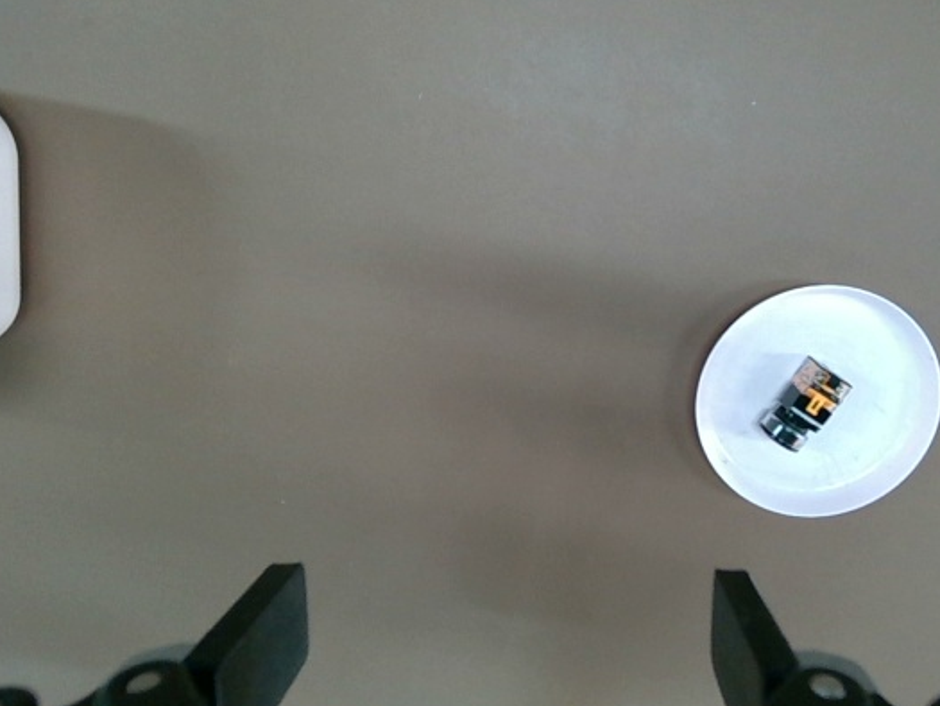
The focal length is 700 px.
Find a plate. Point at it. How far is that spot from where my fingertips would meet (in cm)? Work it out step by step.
Where the fingertips would meet: pixel (515, 587), depth ~ 16.4 cm
Plate: pixel (862, 335), depth ~ 52.8 cm
Forward = object depth - fingertip depth = 52.8 - 16.4 = 36.4 cm
Right of the fingertips ~ 24.1 cm
Down from the fingertips ~ -5.9 cm
Total distance = sqrt(forward**2 + right**2 + down**2) = sqrt(36.4**2 + 24.1**2 + (-5.9)**2) = 44.1 cm
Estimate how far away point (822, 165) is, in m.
0.51
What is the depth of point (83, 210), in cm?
53.4
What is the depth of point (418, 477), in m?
0.57
